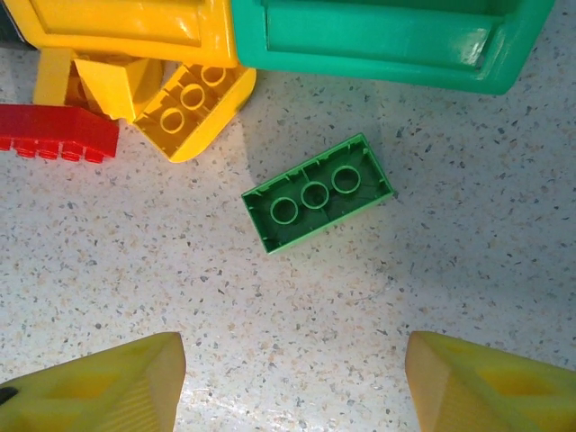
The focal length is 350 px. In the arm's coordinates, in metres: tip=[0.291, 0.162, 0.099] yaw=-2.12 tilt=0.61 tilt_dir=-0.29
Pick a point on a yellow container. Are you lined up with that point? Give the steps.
Yellow container: pixel (176, 31)
Going straight down, the gripper lands at: (324, 308)
Error right in the image ≈ -0.063 m
Error up in the image ≈ 0.132 m
Image right, in the arm's axes = (cos(yaw), sin(yaw)) = (cos(-2.12), sin(-2.12)) = (-0.522, -0.853)
Image up, in the arm's axes = (-sin(yaw), cos(yaw)) = (0.853, -0.522)
Move = error right × image right + error up × image up = -0.063 × (-0.522, -0.853) + 0.132 × (0.853, -0.522) = (0.145, -0.015) m
New position = tip + move = (0.291, 0.162) + (0.145, -0.015) = (0.436, 0.147) m
Length of the move = √(0.145² + (-0.015)²) = 0.146 m
Lined up (within 0.02 m)? 0.146 ≥ 0.02, so no
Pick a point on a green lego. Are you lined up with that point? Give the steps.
Green lego: pixel (340, 182)
Going straight down, the gripper lands at: (324, 308)
Error right in the image ≈ 0.010 m
Error up in the image ≈ 0.061 m
Image right, in the arm's axes = (cos(yaw), sin(yaw)) = (cos(-2.12), sin(-2.12)) = (-0.522, -0.853)
Image up, in the arm's axes = (-sin(yaw), cos(yaw)) = (0.853, -0.522)
Move = error right × image right + error up × image up = 0.010 × (-0.522, -0.853) + 0.061 × (0.853, -0.522) = (0.047, -0.040) m
New position = tip + move = (0.291, 0.162) + (0.047, -0.040) = (0.338, 0.122) m
Length of the move = √(0.047² + (-0.040)²) = 0.062 m
Lined up (within 0.02 m)? 0.062 ≥ 0.02, so no
